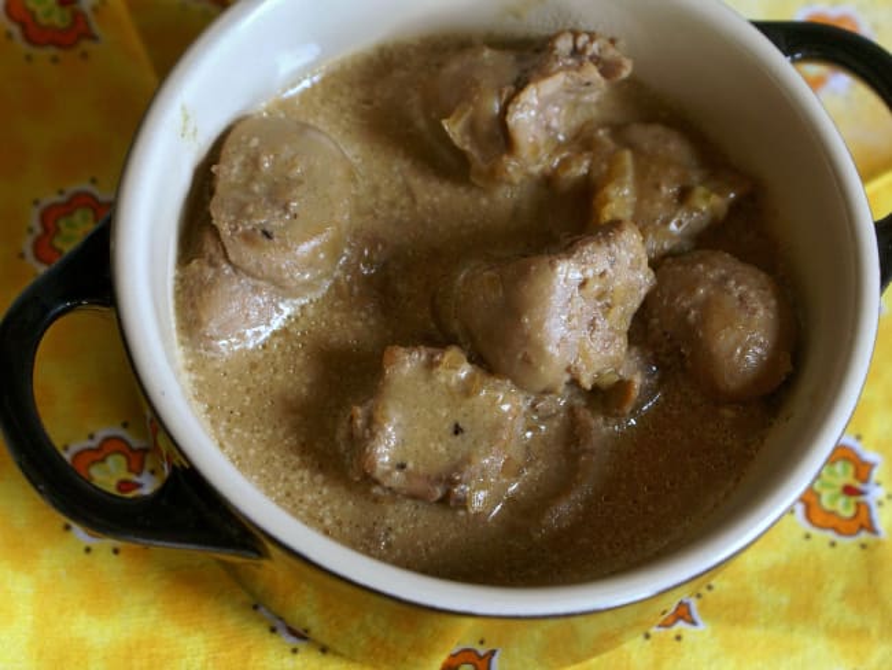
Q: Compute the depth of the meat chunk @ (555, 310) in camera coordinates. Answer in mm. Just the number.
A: 293
